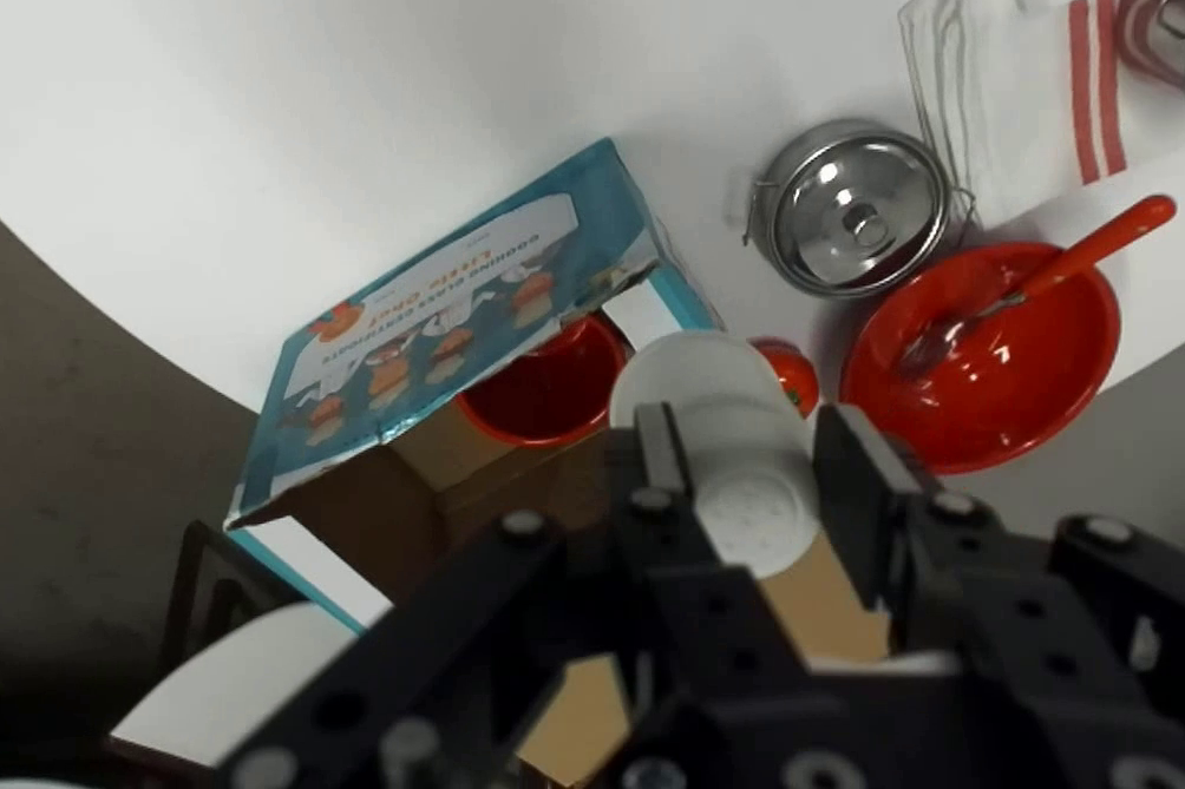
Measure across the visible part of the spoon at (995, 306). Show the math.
Actual size ≈ 16.7 cm
Edge pixels: (896, 370), (1166, 197)
Size in pixels = √((1166 - 896)² + (370 - 197)²) = 321 px
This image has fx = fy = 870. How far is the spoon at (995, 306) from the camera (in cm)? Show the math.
Distance from the camera = focal length · actual size / size in pixels = 870 · 16.7 / 321 = 45.3 cm
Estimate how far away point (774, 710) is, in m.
0.080
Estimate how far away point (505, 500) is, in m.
0.581
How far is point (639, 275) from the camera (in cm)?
34.9
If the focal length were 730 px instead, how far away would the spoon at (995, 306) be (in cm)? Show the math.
Distance from the camera = focal length · actual size / size in pixels = 730 · 16.7 / 321 = 38.0 cm
